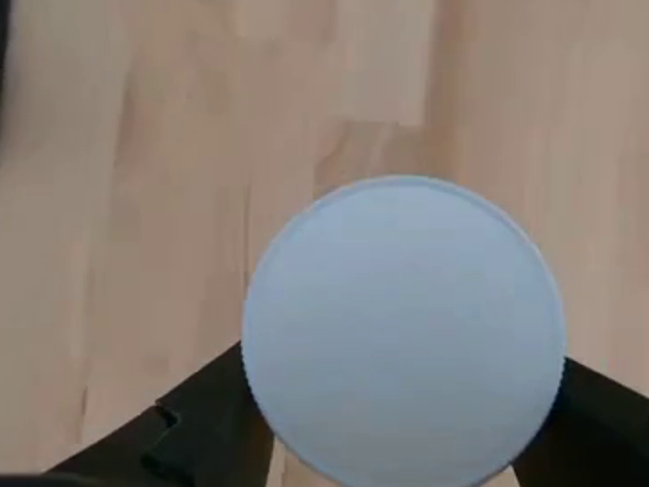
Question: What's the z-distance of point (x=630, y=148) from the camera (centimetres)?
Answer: 26.8 cm

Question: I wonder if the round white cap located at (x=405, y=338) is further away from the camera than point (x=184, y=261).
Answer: no

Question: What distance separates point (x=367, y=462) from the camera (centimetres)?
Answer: 7.8 cm

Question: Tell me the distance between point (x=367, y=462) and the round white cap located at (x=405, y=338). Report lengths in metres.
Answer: 0.017 m

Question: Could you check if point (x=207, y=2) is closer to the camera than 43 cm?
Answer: yes

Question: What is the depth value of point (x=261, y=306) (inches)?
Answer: 3.2 in

